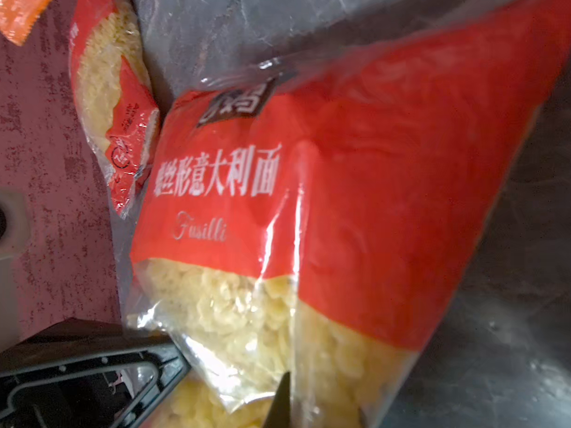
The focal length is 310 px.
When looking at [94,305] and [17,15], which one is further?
[94,305]

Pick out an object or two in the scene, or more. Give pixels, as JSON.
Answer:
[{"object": "red bag", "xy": [353, 157]}]

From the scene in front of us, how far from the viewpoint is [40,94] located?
56.1 cm

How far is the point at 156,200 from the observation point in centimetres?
15.1

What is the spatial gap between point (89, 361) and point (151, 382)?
0.028m

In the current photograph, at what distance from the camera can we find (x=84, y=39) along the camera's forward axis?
1.182 feet

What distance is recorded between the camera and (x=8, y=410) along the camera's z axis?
134 millimetres

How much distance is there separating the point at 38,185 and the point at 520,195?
0.674 metres

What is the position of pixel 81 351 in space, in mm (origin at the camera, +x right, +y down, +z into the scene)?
(-85, 54, 140)

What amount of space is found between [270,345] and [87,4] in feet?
1.329

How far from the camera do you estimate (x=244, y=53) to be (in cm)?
20.5

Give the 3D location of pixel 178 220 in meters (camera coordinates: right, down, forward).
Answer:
(-0.043, 0.002, 0.134)

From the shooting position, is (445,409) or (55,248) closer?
(445,409)

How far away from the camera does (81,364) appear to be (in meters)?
0.141

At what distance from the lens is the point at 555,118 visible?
3.40 inches

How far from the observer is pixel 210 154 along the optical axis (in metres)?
0.127

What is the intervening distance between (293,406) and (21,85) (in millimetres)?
677
